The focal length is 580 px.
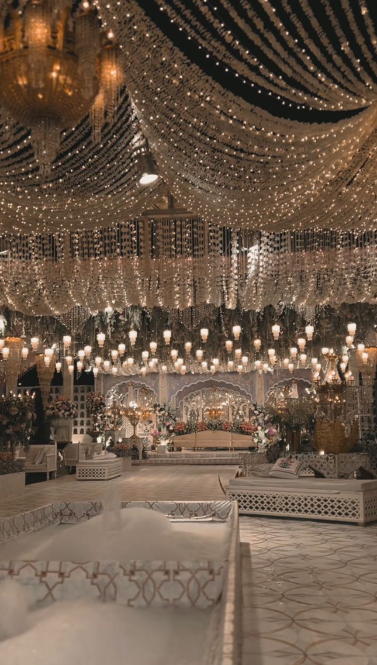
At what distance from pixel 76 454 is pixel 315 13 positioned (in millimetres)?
12917

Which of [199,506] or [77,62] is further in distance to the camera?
[199,506]

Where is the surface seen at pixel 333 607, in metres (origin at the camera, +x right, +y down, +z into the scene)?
(0.94, 1.78, 3.79)

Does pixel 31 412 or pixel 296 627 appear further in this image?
pixel 31 412

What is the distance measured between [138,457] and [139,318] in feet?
23.0

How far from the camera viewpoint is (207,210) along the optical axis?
509 cm

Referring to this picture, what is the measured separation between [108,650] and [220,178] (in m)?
3.28

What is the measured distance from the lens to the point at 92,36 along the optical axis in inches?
78.6

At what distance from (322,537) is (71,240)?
4.30 metres

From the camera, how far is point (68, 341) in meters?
12.3

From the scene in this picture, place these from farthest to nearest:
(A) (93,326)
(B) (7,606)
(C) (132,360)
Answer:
(C) (132,360), (A) (93,326), (B) (7,606)

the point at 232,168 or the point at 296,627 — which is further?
the point at 232,168

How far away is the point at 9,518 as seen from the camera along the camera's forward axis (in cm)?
413

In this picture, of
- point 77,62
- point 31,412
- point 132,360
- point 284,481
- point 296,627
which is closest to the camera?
point 77,62

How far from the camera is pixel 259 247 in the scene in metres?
6.96

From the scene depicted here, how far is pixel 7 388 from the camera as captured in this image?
16652 mm

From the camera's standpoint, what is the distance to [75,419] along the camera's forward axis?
19.7 meters

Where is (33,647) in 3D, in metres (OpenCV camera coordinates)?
(-0.67, 1.37, 2.53)

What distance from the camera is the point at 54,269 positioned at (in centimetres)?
683

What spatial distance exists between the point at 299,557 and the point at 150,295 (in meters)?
4.04

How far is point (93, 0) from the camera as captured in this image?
2.90 m

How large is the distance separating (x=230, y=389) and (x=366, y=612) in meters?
16.6

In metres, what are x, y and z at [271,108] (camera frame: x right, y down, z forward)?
(0.61, -1.65, 4.30)
